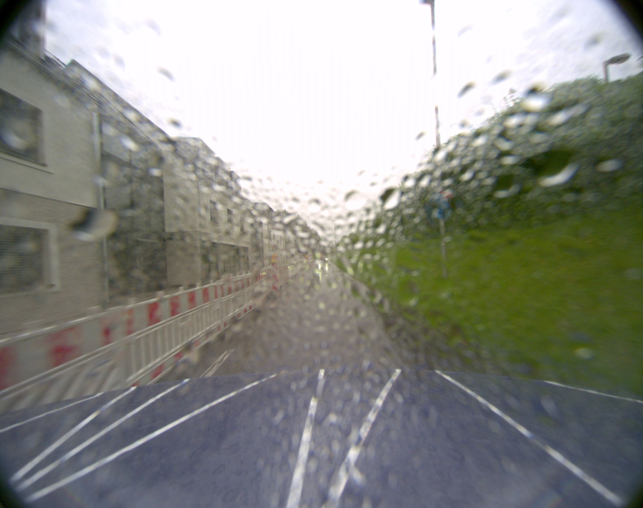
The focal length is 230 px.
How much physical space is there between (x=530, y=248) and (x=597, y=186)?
1847 mm

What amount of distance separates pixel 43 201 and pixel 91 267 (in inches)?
75.1

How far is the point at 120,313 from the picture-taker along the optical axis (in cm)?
720

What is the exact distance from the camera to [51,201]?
552cm

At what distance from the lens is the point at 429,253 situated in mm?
9749

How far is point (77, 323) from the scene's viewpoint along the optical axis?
5.93 metres

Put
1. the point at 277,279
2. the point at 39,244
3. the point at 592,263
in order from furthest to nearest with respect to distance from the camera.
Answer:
the point at 277,279, the point at 39,244, the point at 592,263

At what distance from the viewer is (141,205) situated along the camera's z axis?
1197 centimetres

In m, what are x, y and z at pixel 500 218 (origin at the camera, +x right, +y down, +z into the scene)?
(5.98, -1.27, 7.59)

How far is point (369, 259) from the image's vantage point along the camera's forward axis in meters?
18.8

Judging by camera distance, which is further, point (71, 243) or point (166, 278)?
point (166, 278)

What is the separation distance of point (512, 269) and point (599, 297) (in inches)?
77.2

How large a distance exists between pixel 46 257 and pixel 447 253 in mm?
11606

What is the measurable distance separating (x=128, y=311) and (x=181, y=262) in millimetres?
4822

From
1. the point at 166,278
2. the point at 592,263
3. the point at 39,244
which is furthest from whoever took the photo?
the point at 166,278

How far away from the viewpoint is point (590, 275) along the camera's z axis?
12.2ft

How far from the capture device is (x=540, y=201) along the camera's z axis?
6022 millimetres

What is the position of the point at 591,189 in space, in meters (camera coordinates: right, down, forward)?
(6.21, -1.55, 5.22)

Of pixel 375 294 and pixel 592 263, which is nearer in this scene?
pixel 592 263

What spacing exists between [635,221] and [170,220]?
16.0 meters

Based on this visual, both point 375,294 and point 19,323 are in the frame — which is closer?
point 19,323

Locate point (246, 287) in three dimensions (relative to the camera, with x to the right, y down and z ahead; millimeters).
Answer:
(-1993, 820, 5940)

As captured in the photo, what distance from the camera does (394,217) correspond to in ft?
57.5
